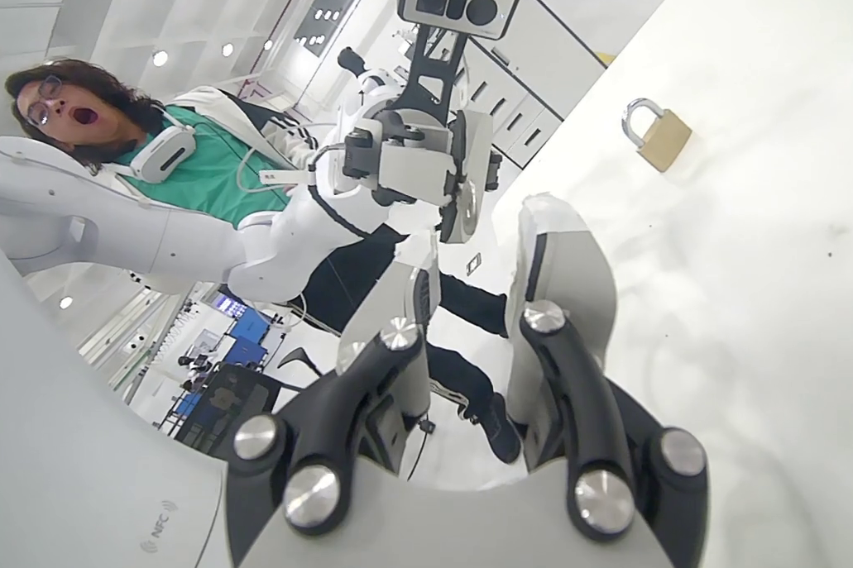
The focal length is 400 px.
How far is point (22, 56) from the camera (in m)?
3.15
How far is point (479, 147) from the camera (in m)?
0.24
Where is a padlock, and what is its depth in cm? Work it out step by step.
Pixel: (666, 137)
Opposite edges: (637, 149), (670, 110)
Apparent size = √((670 - 637)² + (149 - 110)²) = 51 px
Real size ≈ 4.4 cm
Depth = focal length · real size / apparent size = 400 · 4.4 / 51 = 34.5 cm
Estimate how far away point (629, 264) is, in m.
0.32
